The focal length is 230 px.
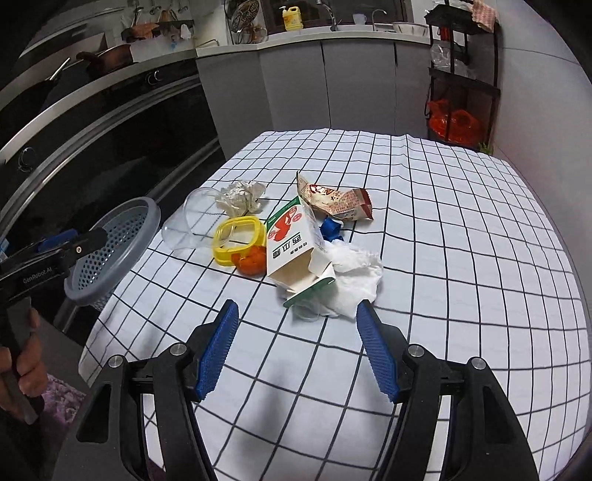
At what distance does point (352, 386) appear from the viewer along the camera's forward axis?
0.500ft

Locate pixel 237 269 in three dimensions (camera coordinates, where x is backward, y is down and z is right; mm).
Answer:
(-253, 20, -68)

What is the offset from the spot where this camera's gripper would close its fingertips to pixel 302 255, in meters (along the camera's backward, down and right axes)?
(-0.056, -0.034, 0.003)

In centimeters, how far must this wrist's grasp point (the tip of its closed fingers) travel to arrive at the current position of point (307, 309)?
8.0

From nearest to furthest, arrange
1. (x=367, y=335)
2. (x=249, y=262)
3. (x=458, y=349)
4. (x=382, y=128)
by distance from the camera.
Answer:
(x=367, y=335) < (x=458, y=349) < (x=249, y=262) < (x=382, y=128)

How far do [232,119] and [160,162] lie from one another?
0.436 meters

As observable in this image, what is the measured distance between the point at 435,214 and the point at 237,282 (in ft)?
0.881

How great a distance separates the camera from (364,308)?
0.109 meters

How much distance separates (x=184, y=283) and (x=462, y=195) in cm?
42.5

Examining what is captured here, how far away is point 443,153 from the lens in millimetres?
385

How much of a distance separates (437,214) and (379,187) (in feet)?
0.315

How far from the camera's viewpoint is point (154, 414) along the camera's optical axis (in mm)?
142

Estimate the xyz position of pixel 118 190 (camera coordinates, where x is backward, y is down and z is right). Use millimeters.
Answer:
(-471, -174, -500)

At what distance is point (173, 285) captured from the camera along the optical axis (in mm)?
251

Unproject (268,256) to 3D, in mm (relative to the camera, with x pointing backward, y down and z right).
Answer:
(-216, 3, -27)

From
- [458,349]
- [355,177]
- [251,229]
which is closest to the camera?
[458,349]

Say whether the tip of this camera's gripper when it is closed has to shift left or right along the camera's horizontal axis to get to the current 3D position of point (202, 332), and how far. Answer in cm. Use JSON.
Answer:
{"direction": "left", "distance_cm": 4.1}

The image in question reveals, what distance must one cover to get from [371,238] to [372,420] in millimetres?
189

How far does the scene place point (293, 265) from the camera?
18.9cm

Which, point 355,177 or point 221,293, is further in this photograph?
point 355,177

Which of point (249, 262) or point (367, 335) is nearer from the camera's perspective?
point (367, 335)

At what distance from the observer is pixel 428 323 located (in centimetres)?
17.5

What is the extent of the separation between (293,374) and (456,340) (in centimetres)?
14.8

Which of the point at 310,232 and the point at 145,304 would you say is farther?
the point at 145,304

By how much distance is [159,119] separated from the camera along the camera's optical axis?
53.0cm

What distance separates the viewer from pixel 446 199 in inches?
11.19

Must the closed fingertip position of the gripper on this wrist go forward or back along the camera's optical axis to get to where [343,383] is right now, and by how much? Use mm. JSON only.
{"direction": "forward", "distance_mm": 26}
